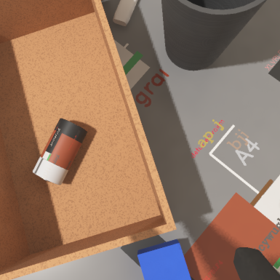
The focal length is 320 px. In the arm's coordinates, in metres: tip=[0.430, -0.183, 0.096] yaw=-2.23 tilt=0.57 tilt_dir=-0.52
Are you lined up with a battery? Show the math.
Battery: pixel (60, 151)
Going straight down, the gripper lands at: (133, 216)
Gap right in the image ≈ -0.057 m
Gap up in the image ≈ 0.051 m
Image right, in the arm's axes = (cos(yaw), sin(yaw)) = (cos(-2.23), sin(-2.23)) = (-0.612, -0.790)
Image up, in the arm's axes = (-sin(yaw), cos(yaw)) = (0.790, -0.612)
Move = gap right · image right + gap up · image up = -0.057 · (-0.612, -0.790) + 0.051 · (0.790, -0.612) = (0.075, 0.014) m
Goal = tip + move = (0.430, -0.183) + (0.075, 0.014) = (0.505, -0.169) m
Length of the move = √(0.075² + 0.014²) = 0.076 m
Lined up (within 0.02 m)? 0.076 ≥ 0.02, so no
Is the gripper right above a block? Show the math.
Block: pixel (167, 275)
Going straight down, the gripper lands at: (133, 216)
Gap right in the image ≈ 0.026 m
Gap up in the image ≈ -0.040 m
Image right, in the arm's axes = (cos(yaw), sin(yaw)) = (cos(-2.23), sin(-2.23)) = (-0.612, -0.790)
Image up, in the arm's axes = (-sin(yaw), cos(yaw)) = (0.790, -0.612)
Move = gap right · image right + gap up · image up = 0.026 · (-0.612, -0.790) + (-0.040) · (0.790, -0.612) = (-0.048, 0.004) m
Goal = tip + move = (0.430, -0.183) + (-0.048, 0.004) = (0.382, -0.179) m
Length of the move = √((-0.048)² + 0.004²) = 0.048 m
Lined up (within 0.02 m)? 0.048 ≥ 0.02, so no
